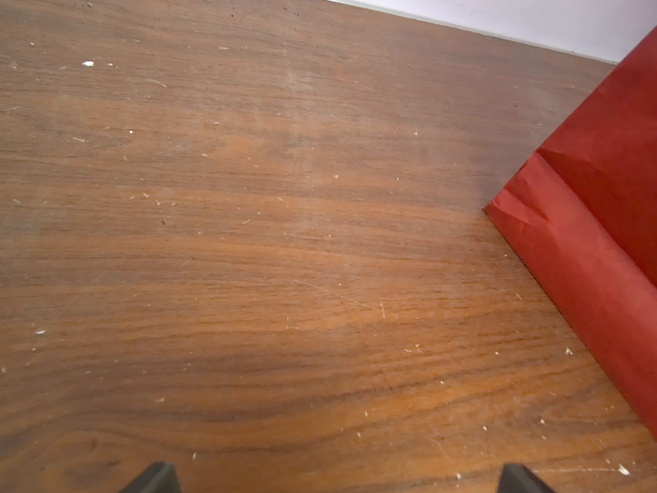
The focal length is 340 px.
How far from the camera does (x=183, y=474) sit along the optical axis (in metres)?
0.13

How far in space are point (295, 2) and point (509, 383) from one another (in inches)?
13.50

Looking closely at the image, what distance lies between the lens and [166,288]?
6.54 inches

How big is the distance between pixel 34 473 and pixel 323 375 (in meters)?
0.12

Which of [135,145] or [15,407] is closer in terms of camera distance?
[15,407]

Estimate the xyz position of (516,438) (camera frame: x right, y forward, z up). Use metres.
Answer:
(0.098, 0.169, -0.094)

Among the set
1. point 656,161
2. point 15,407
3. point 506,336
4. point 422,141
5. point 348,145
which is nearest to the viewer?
point 15,407

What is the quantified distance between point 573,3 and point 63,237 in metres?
0.58

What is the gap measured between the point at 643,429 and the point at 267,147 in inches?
11.00

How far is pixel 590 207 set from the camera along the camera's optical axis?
18.7 cm

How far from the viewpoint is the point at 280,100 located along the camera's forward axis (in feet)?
0.83

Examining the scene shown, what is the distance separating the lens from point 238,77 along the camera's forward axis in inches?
10.06

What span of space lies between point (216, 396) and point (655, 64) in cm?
24.1

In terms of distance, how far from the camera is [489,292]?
0.692 feet

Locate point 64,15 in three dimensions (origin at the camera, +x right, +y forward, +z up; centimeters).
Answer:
(-18.2, 24.5, 14.9)

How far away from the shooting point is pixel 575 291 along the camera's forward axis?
19.8 centimetres

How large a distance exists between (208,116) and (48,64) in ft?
0.33

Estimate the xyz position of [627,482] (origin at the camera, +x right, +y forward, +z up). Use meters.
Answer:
(0.160, 0.171, -0.118)

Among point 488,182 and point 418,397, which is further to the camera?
point 488,182

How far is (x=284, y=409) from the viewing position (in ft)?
0.50

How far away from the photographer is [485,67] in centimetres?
35.3

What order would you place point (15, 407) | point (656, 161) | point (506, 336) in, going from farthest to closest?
1. point (506, 336)
2. point (656, 161)
3. point (15, 407)

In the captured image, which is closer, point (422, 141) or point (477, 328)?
point (477, 328)
